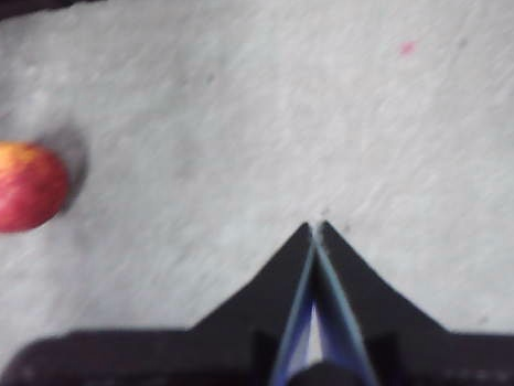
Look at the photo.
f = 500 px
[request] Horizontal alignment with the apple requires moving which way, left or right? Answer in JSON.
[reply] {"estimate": "left"}
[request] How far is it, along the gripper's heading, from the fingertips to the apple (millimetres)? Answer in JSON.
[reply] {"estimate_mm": 229}
